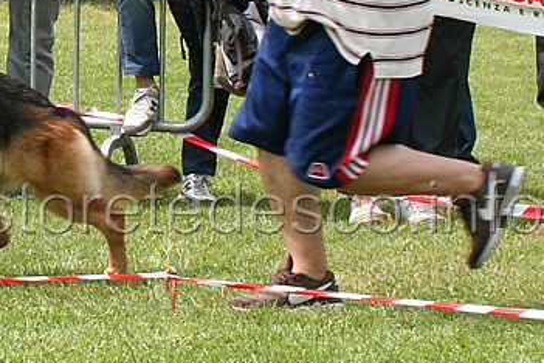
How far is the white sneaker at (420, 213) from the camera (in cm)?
1138.3
